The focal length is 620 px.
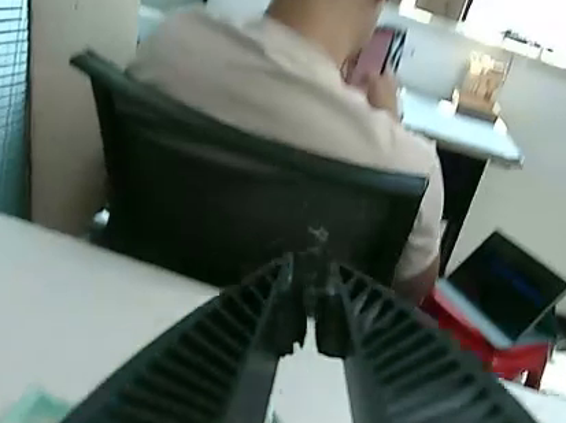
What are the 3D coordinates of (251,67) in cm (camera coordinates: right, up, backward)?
(-3.6, 16.6, -71.1)

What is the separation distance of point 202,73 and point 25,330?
0.34 m

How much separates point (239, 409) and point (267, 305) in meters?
0.02

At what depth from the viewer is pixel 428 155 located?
0.77 meters

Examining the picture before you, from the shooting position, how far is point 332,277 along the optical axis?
5.15 inches

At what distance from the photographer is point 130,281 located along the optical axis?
0.64 meters

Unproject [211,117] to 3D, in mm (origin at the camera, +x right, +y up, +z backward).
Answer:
(-80, 107, -704)

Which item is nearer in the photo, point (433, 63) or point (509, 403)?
point (509, 403)

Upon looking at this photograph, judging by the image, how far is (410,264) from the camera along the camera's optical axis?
2.650 ft

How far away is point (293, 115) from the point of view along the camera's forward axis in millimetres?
702

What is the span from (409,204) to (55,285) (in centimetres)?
38.5

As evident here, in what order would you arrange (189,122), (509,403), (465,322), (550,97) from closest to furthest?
(509,403)
(189,122)
(465,322)
(550,97)

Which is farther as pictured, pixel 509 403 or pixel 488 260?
pixel 488 260

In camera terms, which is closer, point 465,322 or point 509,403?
point 509,403

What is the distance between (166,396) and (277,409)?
0.46 meters

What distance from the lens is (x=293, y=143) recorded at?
0.71 metres

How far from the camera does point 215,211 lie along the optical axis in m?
0.74

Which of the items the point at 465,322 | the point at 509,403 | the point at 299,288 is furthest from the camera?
the point at 465,322

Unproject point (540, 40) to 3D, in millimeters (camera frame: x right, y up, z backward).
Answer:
(969, 645, -2224)

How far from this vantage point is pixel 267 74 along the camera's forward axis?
0.71 metres

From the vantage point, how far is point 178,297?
2.093 feet

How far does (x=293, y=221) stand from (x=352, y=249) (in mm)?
83

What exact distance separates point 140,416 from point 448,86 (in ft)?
7.83
